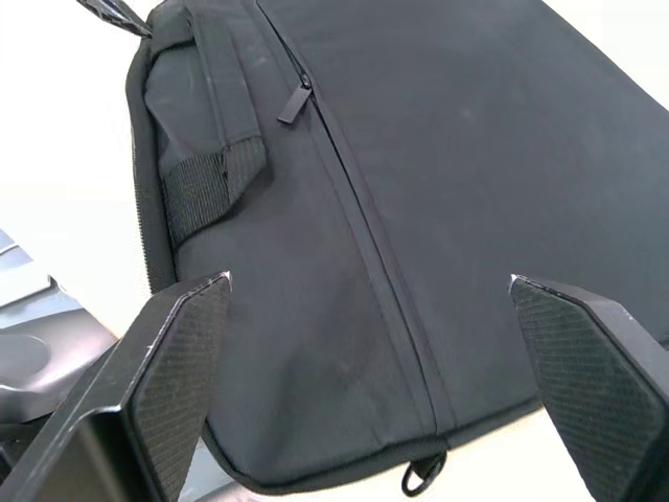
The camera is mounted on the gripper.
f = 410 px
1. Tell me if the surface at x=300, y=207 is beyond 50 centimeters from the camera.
no
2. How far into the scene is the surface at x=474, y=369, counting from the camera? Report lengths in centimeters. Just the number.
19.1
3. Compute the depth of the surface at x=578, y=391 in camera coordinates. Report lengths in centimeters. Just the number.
7.7
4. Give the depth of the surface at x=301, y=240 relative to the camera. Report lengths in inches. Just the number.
9.1
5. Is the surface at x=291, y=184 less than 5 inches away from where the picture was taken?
no
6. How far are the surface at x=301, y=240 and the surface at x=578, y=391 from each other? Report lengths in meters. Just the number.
0.170
